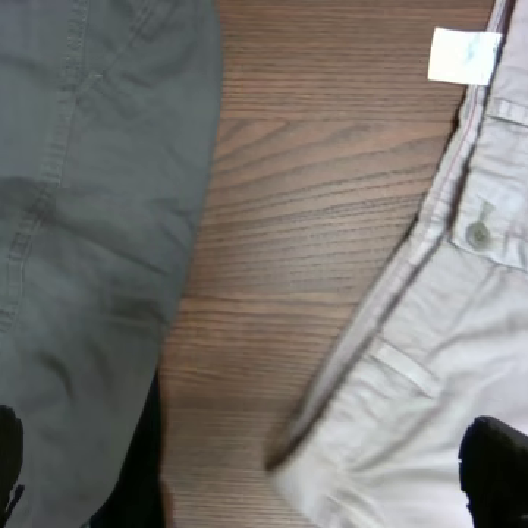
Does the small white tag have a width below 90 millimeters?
yes

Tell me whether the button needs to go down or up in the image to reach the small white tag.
up

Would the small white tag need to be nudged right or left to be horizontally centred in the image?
left

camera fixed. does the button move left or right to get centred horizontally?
left

